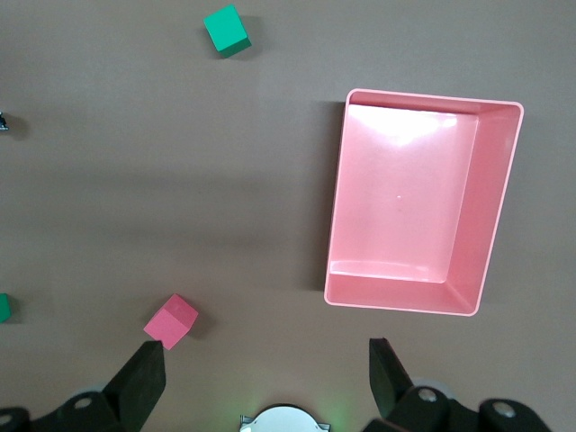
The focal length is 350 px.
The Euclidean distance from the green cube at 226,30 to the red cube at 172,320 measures 0.48 m.
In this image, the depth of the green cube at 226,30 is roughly 0.50 m.
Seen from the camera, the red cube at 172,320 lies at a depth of 0.60 m.
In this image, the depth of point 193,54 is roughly 0.56 m.
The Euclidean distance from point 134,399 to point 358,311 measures 0.58 m.
